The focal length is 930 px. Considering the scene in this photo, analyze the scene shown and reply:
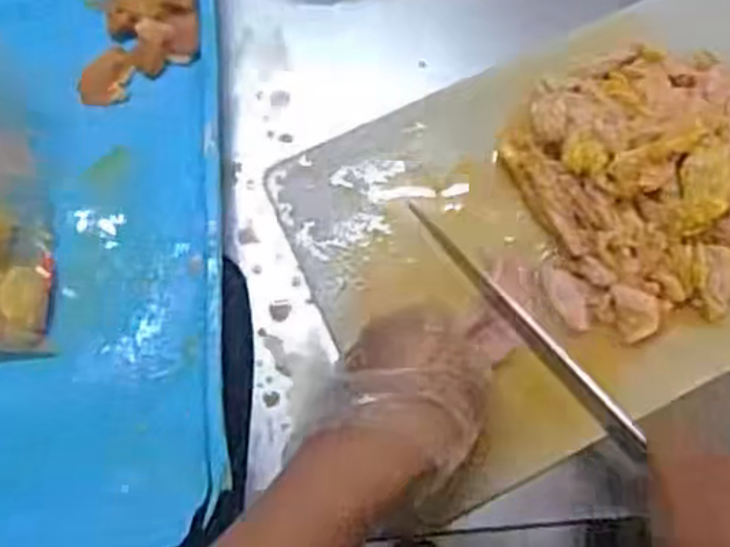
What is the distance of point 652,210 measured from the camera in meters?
0.570

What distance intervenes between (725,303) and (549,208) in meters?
0.125

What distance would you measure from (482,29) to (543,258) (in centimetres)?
28.1

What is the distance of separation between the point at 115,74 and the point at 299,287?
0.642ft

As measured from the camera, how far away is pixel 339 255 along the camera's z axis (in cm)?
60.3

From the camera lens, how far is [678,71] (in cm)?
59.2

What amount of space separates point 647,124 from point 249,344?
287 mm

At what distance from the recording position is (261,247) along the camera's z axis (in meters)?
0.606

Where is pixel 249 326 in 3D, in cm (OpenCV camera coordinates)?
(-7.4, 3.2, 61.1)

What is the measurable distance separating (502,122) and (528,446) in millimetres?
211

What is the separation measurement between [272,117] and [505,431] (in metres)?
0.256

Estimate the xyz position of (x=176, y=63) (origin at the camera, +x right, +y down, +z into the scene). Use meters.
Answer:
(-0.129, -0.146, 0.628)

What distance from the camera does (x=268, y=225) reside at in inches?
23.83

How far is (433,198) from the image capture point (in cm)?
60.3

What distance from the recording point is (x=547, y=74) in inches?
24.01

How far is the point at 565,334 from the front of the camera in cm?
60.0

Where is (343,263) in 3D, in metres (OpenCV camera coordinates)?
(-0.014, -0.008, 0.603)

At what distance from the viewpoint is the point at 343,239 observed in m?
0.606
